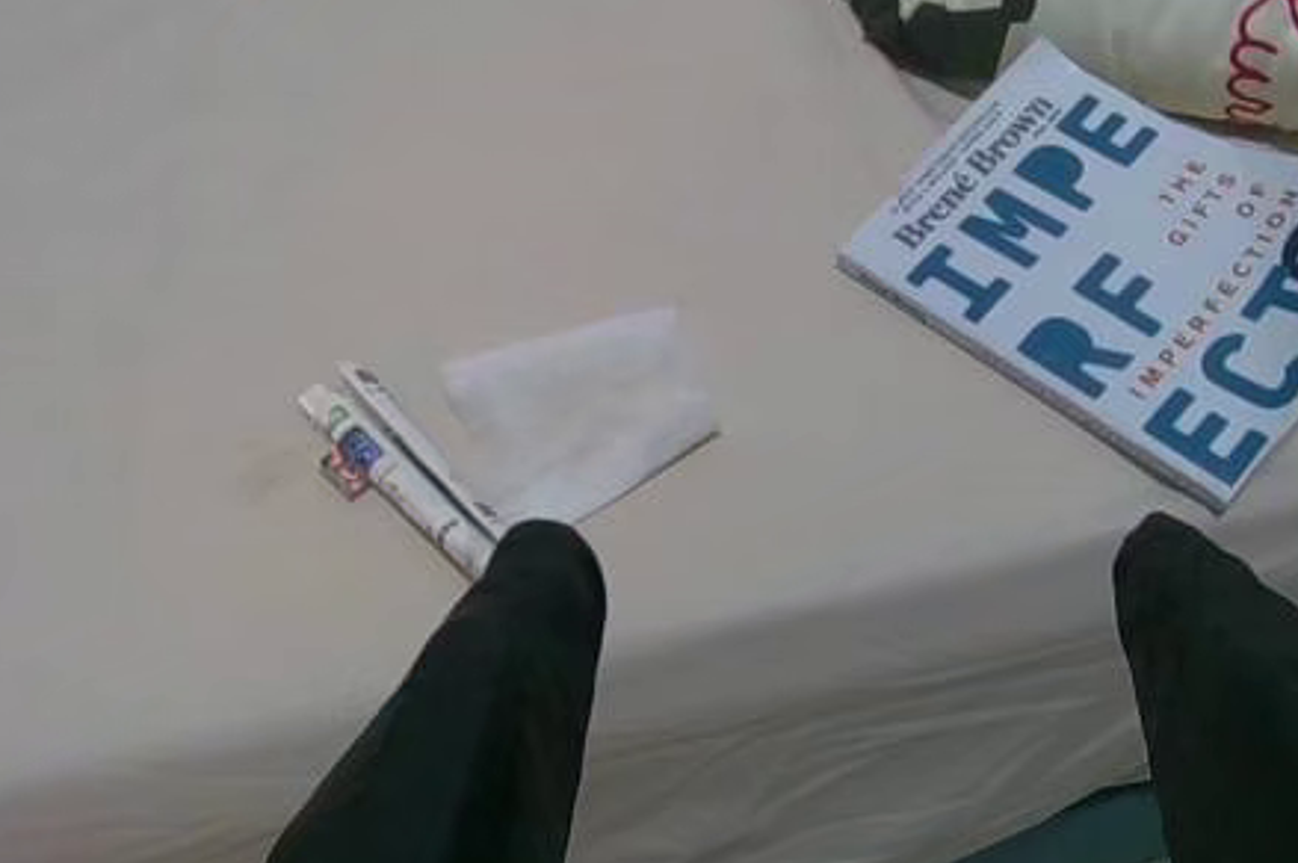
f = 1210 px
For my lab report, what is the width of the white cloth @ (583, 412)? 0.092 m
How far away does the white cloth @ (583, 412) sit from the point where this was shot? 0.474 m
